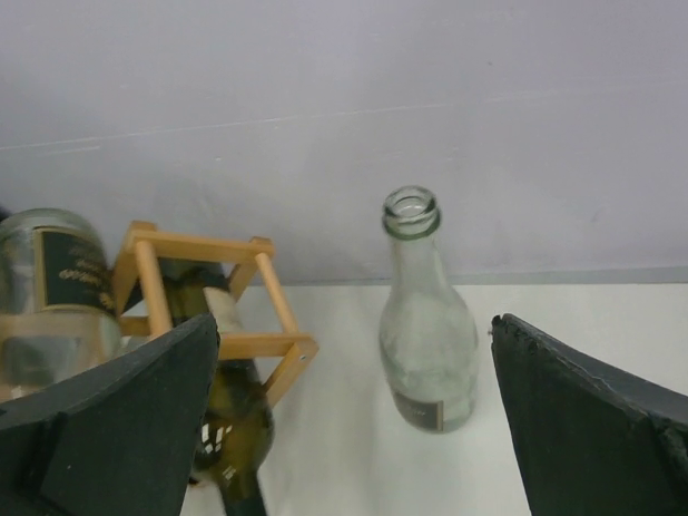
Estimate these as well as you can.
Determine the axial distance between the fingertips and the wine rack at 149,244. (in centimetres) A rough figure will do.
17 centimetres.
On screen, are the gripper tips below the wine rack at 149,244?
Yes.
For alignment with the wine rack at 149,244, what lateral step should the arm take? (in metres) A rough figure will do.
Left by 0.16 metres.
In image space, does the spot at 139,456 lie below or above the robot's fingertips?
Below.
